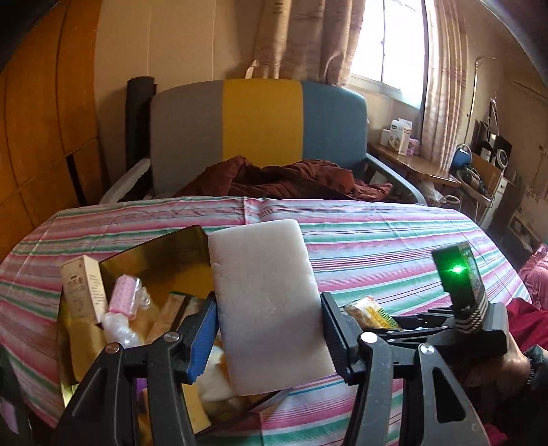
Question: Find the real distance, not the image one, between the point at (318, 170) and the point at (162, 303). Reply in plain English.
Answer: It's about 57.3 centimetres.

Question: how far apart the point at (380, 124) and the point at (385, 171)
Reply in plain English.
Answer: Close to 61.9 centimetres.

Question: Which lies at the greater depth: the point at (162, 303) or the point at (327, 263)? Reply in plain English.
Answer: The point at (327, 263), it's more distant.

Question: The point at (356, 128) is further than the point at (318, 170) by how much? Reply in plain English.
Answer: The point at (356, 128) is farther by 29.0 centimetres.

Question: quick q: the point at (142, 86) farther from cam than the point at (380, 124)?
Answer: nope

Question: So how far away from us is the point at (385, 171) in this picture? Reply in plain English.
Answer: The point at (385, 171) sits about 86.8 centimetres away.

